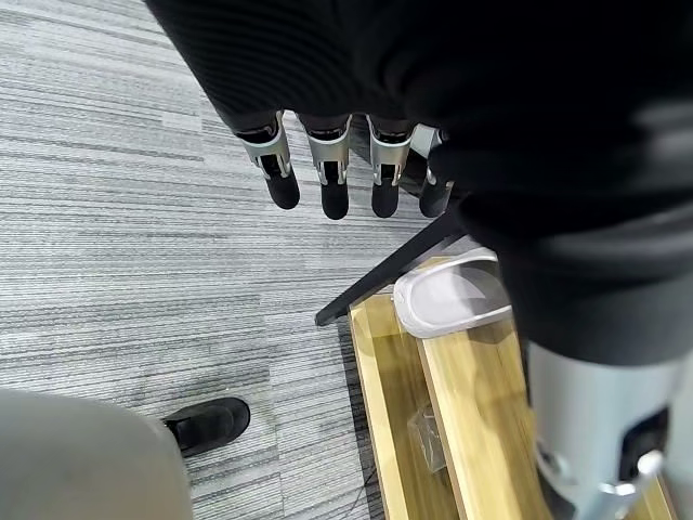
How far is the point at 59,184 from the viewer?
572 mm

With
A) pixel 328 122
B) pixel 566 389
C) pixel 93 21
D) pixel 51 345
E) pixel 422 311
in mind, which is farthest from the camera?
pixel 93 21

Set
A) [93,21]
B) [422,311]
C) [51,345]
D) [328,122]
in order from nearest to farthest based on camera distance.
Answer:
[328,122], [422,311], [51,345], [93,21]

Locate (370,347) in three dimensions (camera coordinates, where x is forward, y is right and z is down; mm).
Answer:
(584, 29, 117)

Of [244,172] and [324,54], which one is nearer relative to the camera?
[324,54]

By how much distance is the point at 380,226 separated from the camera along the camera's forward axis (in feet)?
2.78

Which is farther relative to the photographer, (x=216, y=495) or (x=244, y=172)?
(x=244, y=172)

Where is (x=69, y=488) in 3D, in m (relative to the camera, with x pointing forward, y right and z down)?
(0.139, -0.118, 0.086)

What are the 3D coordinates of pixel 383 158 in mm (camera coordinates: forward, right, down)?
(158, 14, -56)

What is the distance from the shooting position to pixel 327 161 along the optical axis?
159 millimetres

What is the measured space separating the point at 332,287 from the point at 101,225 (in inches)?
16.67

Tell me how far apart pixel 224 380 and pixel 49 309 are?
0.28 metres

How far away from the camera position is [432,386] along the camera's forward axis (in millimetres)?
347

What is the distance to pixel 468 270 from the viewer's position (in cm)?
38.0

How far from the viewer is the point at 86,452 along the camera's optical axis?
156mm

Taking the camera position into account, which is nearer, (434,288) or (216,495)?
(434,288)

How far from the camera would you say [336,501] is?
58.3 centimetres

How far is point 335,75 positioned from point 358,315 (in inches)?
20.97

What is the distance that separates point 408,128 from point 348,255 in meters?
0.63

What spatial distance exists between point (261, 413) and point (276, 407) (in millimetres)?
27

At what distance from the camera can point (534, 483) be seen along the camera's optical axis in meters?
0.36

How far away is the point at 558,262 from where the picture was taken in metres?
0.05

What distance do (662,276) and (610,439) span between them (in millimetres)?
33
